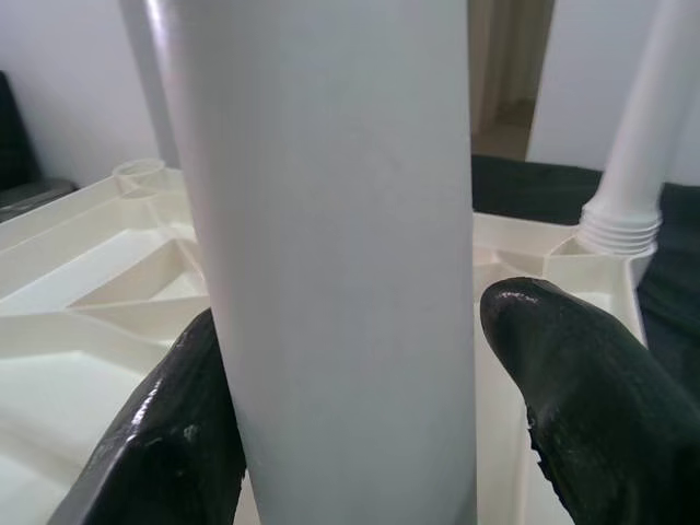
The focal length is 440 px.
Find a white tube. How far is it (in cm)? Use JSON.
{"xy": [319, 112], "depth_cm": 5.4}
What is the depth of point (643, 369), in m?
0.060
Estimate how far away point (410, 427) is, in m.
0.065
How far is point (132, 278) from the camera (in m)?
0.339
